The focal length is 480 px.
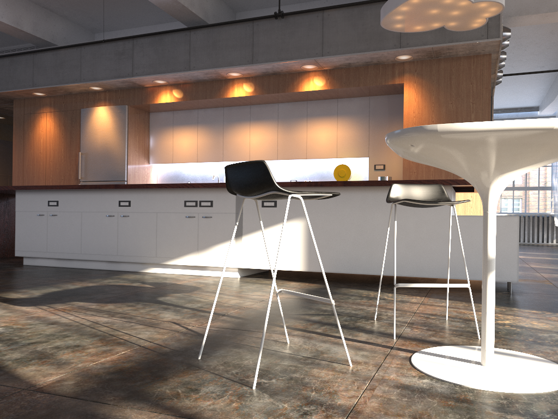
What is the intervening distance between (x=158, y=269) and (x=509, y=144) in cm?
432

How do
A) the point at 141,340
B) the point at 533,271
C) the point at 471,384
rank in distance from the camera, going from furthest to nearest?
the point at 533,271 > the point at 141,340 > the point at 471,384

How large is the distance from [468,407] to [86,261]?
506cm

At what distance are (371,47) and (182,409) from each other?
5.47 metres

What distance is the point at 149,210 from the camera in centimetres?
525

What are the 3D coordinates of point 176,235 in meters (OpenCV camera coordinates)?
(-1.30, 0.16, 5.13)

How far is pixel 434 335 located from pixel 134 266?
12.5 feet

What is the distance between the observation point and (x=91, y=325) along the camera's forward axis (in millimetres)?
2665

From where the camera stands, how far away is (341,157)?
7.26 m

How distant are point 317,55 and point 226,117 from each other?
222cm

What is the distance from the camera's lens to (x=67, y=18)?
8220 millimetres

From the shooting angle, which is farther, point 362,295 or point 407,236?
point 407,236

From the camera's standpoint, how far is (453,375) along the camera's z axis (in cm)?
187

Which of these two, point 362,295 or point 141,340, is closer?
point 141,340

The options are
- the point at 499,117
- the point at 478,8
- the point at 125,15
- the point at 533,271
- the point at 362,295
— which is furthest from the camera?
the point at 499,117

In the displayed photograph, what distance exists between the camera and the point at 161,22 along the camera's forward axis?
833 centimetres

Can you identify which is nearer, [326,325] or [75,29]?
[326,325]

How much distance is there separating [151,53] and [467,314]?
607cm

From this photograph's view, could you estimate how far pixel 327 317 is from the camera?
9.78ft

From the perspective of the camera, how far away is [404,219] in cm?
432

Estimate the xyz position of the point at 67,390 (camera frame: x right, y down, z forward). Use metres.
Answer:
(-0.80, 0.59, 1.67)

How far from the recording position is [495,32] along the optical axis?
5575 mm

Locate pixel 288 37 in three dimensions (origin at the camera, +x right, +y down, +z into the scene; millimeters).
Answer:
(-149, -2430, 6446)
